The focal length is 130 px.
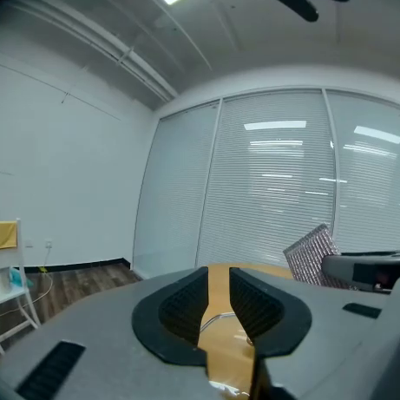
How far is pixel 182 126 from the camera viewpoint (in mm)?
1551

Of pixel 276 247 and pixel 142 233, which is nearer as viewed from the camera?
pixel 276 247

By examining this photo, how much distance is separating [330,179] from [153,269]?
1958 mm

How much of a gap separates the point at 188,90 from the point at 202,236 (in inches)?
79.02

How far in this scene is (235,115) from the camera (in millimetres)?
1153

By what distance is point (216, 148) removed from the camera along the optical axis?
3.978ft

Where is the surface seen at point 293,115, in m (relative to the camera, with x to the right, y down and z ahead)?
(0.771, -0.744, 0.837)

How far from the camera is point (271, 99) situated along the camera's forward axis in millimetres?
965

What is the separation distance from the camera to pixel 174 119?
1679mm

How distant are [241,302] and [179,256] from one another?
1308mm

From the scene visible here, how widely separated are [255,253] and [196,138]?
1273mm

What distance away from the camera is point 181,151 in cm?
147.9

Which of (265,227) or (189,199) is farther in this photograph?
(189,199)

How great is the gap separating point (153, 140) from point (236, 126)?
1.281 m

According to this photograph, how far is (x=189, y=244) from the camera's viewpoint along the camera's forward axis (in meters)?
1.223

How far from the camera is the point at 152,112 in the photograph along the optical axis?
1.955 metres

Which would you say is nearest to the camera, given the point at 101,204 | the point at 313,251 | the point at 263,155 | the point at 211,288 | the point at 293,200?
the point at 313,251

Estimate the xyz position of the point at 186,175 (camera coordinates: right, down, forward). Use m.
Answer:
(-0.147, -0.255, 1.371)

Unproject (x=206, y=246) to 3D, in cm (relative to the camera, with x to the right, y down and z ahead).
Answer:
(5.6, 41.6, 111.8)

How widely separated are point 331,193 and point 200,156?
3.888 ft

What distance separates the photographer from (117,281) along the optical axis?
132.9cm

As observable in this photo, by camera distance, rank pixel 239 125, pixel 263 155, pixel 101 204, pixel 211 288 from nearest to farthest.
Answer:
pixel 211 288 → pixel 263 155 → pixel 239 125 → pixel 101 204

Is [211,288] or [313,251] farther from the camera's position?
[211,288]
